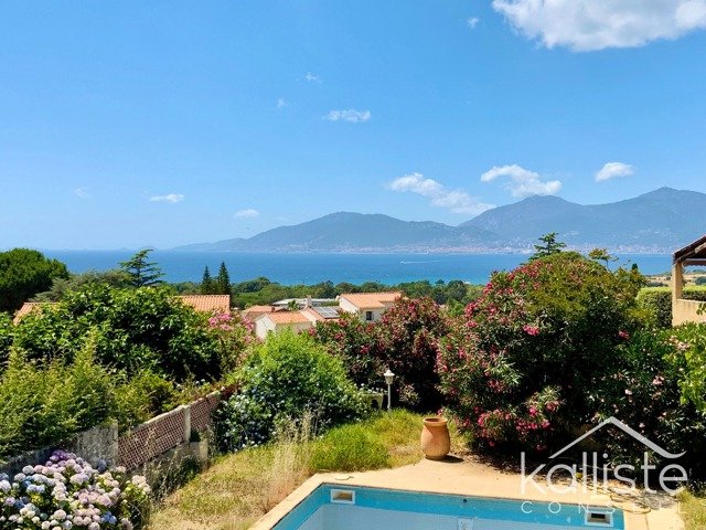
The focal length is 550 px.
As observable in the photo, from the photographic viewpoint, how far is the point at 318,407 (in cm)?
936

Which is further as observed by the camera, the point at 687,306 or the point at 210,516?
the point at 687,306

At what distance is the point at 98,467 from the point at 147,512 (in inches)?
28.7

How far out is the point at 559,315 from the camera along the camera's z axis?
791cm

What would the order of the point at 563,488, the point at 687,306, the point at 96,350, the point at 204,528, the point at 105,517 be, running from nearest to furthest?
the point at 105,517 < the point at 204,528 < the point at 563,488 < the point at 96,350 < the point at 687,306

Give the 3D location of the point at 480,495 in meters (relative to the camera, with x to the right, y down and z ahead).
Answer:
(1.60, 2.90, 6.95)

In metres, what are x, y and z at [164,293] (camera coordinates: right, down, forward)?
(-3.43, 0.51, 10.08)

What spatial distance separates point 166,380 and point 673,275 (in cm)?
1554

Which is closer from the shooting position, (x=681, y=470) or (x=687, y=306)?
(x=681, y=470)

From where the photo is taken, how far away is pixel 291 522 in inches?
253

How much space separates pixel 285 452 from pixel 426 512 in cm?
204

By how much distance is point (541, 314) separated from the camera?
8.01m

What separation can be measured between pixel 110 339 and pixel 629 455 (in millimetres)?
7843

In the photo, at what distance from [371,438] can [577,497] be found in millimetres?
3121

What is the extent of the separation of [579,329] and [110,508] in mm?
6272

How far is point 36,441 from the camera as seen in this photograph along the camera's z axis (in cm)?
556

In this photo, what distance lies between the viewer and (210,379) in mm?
9797

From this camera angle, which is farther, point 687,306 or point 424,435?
point 687,306

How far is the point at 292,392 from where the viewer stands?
30.7ft

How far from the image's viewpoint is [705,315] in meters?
14.6

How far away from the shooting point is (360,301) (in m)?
53.6

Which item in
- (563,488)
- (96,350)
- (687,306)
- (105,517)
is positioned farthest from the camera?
(687,306)

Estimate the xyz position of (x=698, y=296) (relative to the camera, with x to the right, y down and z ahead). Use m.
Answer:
(11.23, 1.02, 17.94)
